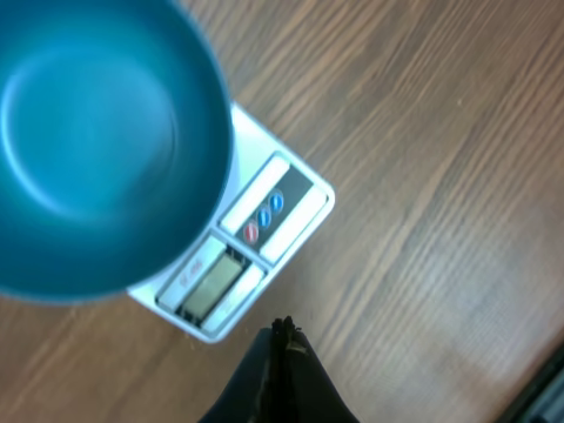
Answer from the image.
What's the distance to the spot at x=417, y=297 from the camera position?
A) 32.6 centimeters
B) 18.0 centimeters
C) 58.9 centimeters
A)
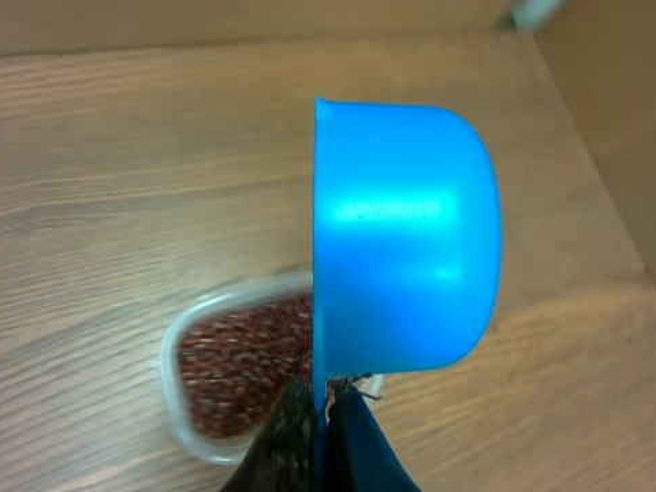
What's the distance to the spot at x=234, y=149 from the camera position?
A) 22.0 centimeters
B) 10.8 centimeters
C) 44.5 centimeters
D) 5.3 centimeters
C)
